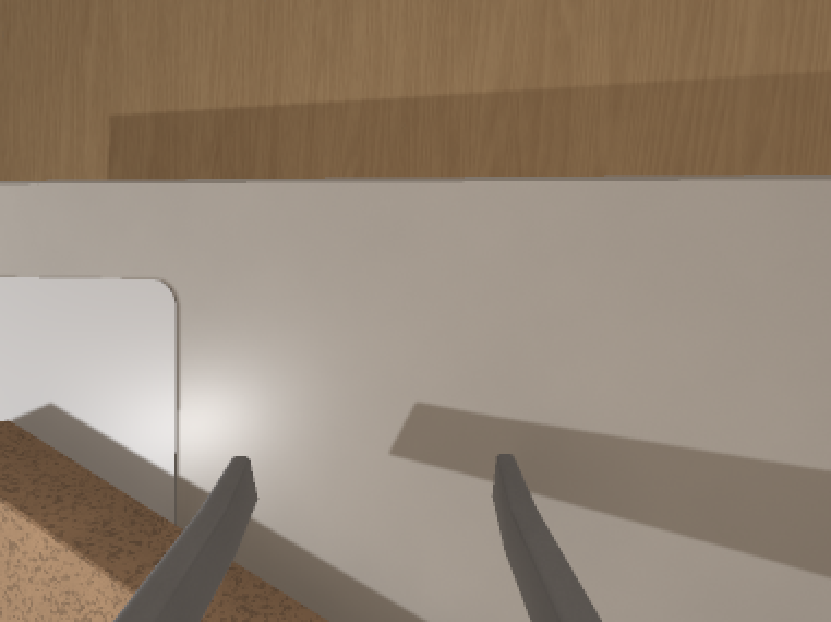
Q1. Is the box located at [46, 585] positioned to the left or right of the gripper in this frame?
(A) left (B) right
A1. A

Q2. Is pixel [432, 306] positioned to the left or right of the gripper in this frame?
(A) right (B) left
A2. A

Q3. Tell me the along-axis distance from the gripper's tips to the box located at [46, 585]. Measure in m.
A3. 0.005 metres.

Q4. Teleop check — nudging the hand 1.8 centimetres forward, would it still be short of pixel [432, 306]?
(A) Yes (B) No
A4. A

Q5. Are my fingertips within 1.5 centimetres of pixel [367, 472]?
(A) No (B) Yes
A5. A

